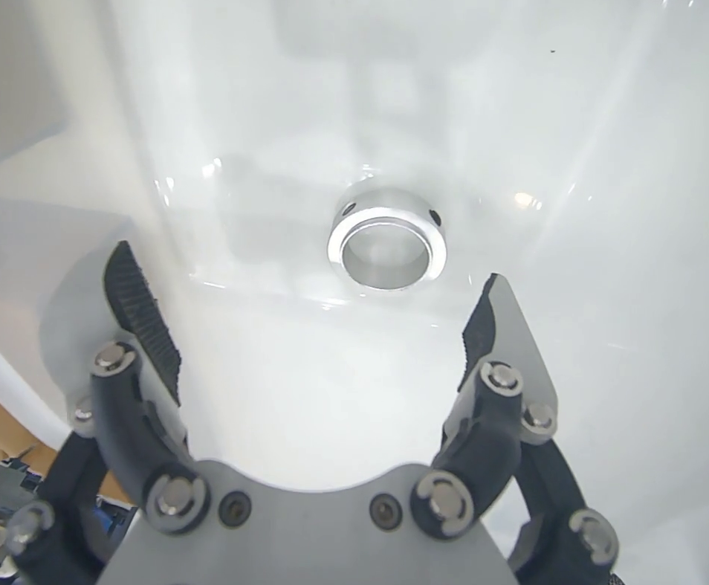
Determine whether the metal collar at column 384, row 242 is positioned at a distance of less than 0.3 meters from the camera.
yes

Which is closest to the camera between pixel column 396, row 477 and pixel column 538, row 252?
pixel column 396, row 477

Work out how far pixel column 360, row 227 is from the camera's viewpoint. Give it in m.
0.141

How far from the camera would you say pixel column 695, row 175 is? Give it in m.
0.127

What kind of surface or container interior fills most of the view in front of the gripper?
It is the smooth, glossy white interior of what looks like a bin or tub.

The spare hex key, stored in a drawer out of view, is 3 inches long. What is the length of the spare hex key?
The spare hex key is 3 inches long.

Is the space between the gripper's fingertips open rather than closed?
Yes, the fingertips are spread apart.

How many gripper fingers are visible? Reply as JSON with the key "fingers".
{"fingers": 2}

